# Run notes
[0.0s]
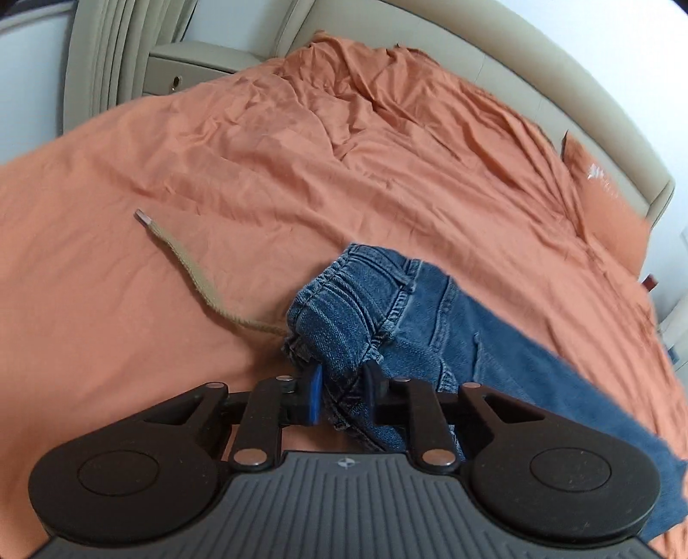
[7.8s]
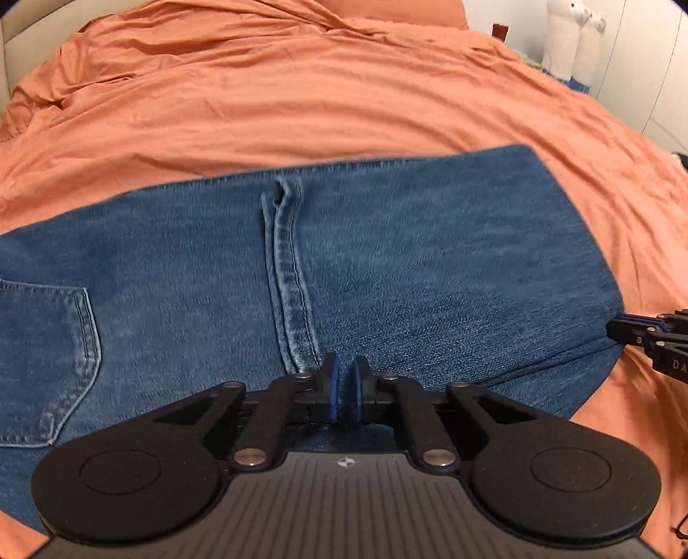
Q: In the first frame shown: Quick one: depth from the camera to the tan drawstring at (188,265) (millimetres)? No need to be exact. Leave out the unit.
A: 197
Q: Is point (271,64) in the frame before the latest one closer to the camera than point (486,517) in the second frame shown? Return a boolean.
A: false
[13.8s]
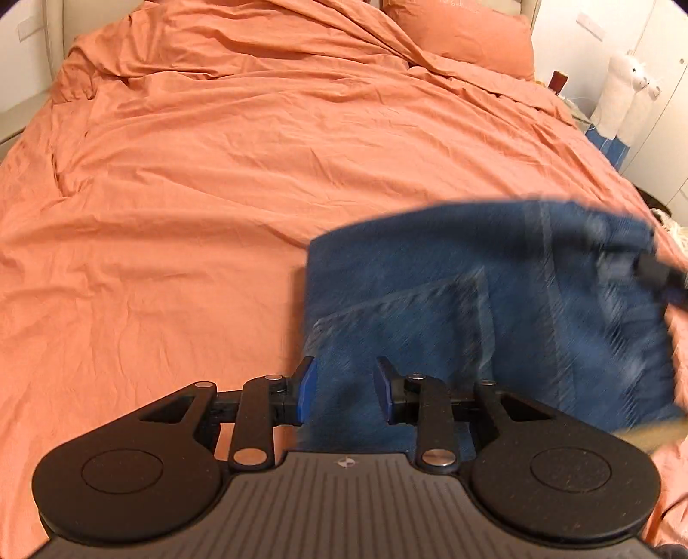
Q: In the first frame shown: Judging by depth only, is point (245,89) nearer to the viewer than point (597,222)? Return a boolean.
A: true
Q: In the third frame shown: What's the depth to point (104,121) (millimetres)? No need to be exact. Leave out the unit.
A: 399
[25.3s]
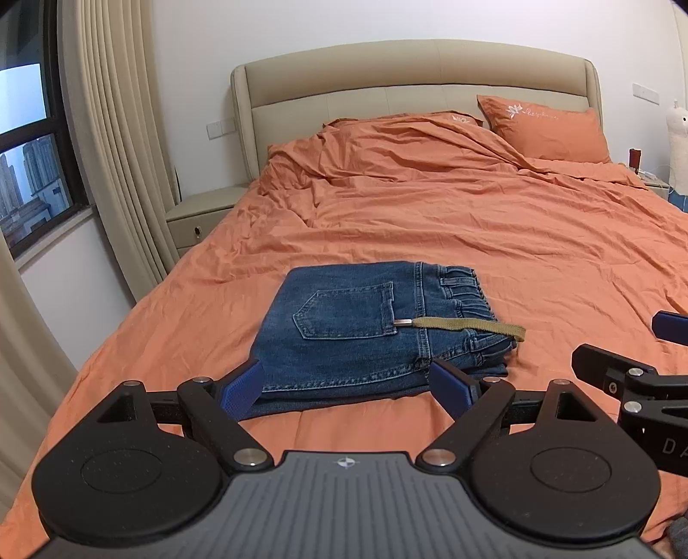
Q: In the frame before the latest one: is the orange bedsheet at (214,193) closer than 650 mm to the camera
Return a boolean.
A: true
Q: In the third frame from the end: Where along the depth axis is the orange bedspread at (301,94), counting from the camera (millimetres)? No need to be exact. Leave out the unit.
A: 360
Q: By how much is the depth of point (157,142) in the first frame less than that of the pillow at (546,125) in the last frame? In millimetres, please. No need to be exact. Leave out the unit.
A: 805
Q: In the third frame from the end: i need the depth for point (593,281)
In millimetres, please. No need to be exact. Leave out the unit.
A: 203
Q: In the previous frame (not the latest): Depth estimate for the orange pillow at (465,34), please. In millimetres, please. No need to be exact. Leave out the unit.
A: 751
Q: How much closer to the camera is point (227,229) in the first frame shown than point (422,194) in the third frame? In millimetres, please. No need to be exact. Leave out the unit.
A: 160
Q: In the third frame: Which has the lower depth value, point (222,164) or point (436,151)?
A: point (222,164)
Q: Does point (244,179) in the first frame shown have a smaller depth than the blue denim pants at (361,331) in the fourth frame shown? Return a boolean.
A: true
